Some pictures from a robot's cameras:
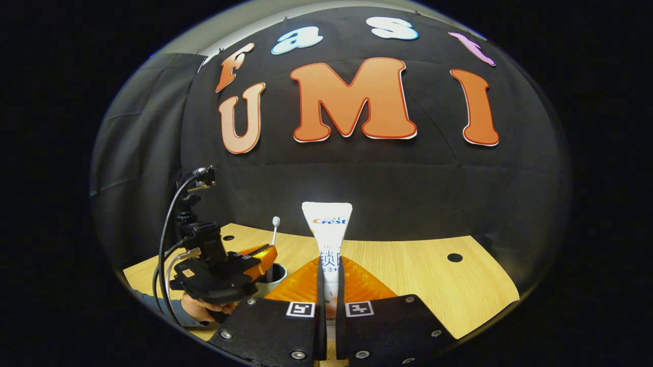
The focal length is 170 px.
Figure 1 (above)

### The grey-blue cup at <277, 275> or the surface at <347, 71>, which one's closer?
The grey-blue cup at <277, 275>

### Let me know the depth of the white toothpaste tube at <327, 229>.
Around 149 millimetres

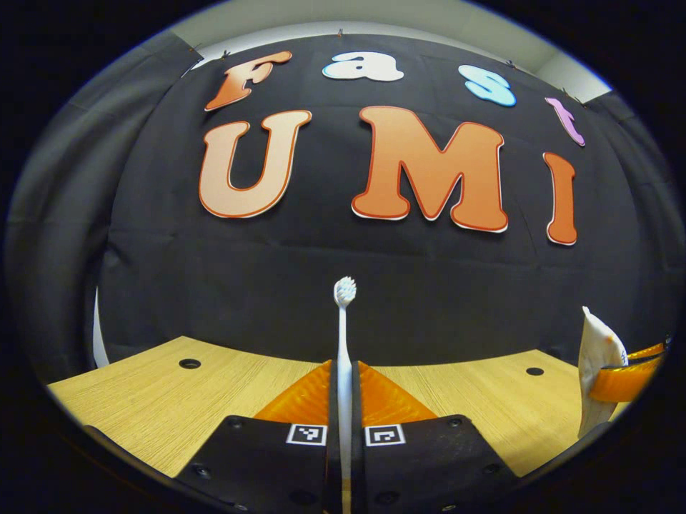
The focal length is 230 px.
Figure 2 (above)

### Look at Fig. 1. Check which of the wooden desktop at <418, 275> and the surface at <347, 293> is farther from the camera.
The wooden desktop at <418, 275>

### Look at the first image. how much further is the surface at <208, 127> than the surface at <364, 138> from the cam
Around 172 millimetres

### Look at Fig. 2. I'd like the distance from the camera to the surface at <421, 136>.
Around 438 millimetres

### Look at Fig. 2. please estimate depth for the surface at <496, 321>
Around 476 millimetres

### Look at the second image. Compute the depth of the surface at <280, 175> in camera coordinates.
Around 471 millimetres

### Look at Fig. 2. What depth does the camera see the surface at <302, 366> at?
Around 499 millimetres

